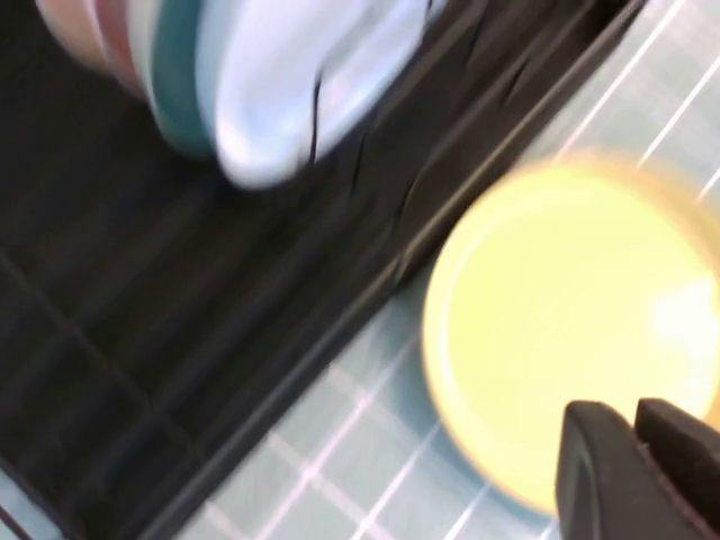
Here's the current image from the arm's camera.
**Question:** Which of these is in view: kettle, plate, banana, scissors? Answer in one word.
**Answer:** Plate

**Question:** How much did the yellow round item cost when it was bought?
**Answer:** I can't tell its price from the photo.

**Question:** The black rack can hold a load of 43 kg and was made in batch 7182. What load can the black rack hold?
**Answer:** The black rack can hold 43 kg.

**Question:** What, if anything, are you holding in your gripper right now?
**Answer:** Nothing that can be seen

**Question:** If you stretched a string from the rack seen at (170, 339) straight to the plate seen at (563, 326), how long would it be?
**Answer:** about 22.2 cm

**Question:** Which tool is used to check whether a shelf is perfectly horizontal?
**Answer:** A spirit level

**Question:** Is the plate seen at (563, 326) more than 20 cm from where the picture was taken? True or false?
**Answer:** true

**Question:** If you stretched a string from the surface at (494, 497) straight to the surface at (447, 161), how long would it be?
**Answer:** about 19.1 cm

